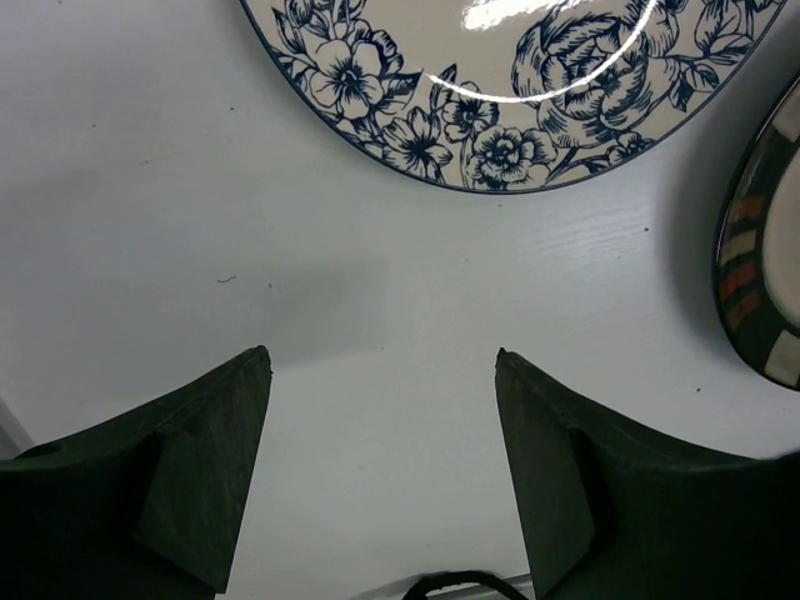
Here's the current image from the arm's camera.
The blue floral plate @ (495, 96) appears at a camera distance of 20.5 centimetres.
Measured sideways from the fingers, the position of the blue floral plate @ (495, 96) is 4.6 centimetres to the right.
